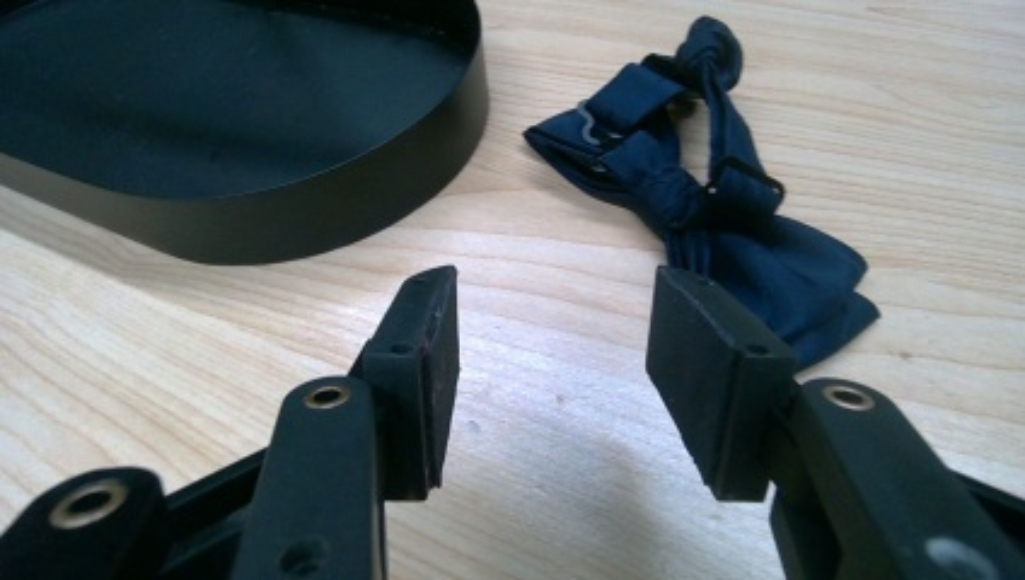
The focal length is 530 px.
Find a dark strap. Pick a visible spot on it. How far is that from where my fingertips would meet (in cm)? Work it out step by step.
Where the fingertips would meet: pixel (553, 320), depth ≈ 11.2 cm
Dark strap: pixel (789, 269), depth ≈ 13.7 cm
Forward = object depth - fingertip depth = 13.7 - 11.2 = 2.5 cm
Right of the fingertips ≈ 6.4 cm
Down from the fingertips ≈ -1.2 cm
Total distance = √(forward² + right² + down²) = √(2.5² + 6.4² + (-1.2)²) = 7.0 cm
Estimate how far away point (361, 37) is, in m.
0.24
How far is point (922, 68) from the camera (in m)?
0.21
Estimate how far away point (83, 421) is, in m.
0.14
